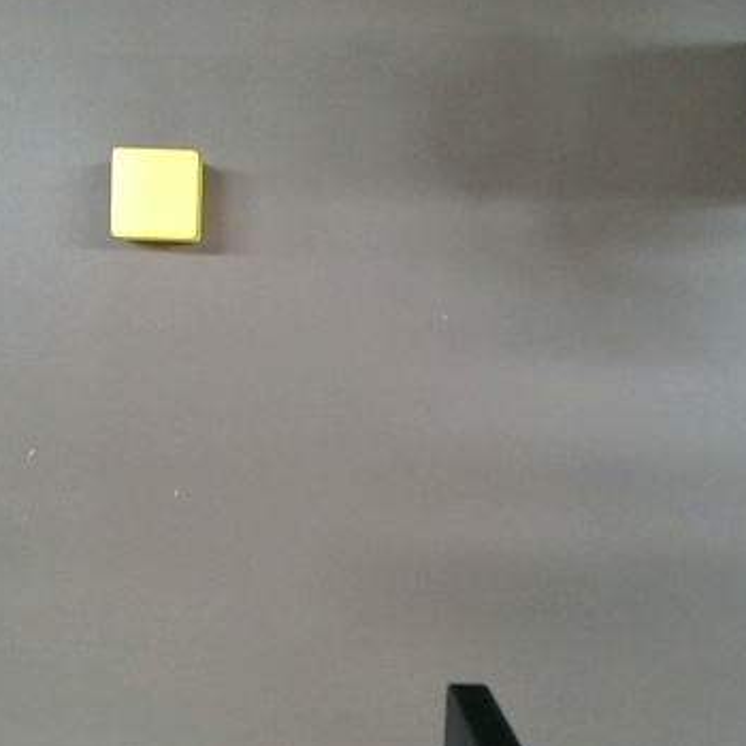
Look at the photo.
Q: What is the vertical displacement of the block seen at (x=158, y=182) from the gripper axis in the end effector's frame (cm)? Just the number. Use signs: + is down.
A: -15.0
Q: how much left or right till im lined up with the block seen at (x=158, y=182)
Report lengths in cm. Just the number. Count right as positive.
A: -4.7
